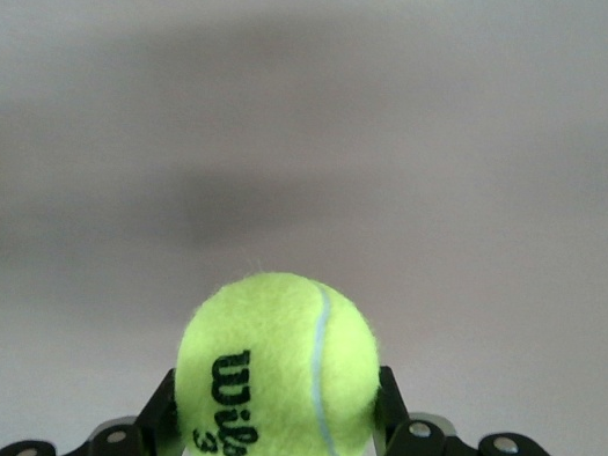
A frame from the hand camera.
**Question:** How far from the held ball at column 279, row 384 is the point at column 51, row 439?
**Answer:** Roughly 0.559m in a straight line.

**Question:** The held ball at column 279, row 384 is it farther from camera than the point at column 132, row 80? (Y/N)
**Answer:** N

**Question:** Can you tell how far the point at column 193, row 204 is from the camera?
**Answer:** The camera is 0.365m from the point at column 193, row 204.

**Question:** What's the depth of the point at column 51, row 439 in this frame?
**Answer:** I'd say 0.536m.

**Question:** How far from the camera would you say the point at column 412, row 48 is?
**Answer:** I'd estimate 0.293m.

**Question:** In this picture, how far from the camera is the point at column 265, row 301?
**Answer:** The depth is 0.125m.

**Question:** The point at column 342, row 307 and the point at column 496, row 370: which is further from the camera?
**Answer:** Looks like the point at column 496, row 370.

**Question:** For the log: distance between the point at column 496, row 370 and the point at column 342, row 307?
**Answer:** My estimate is 0.351m.

